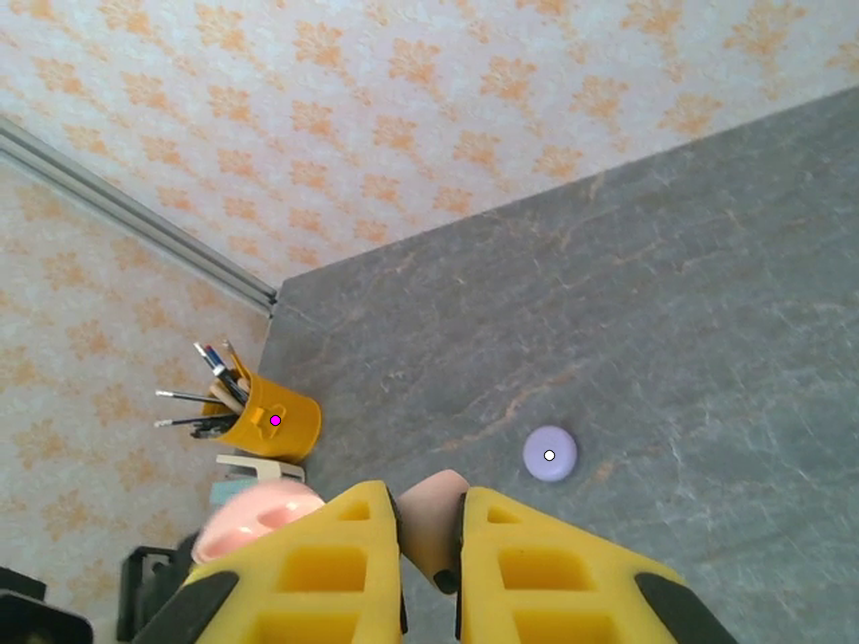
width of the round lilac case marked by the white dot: 4.9 cm
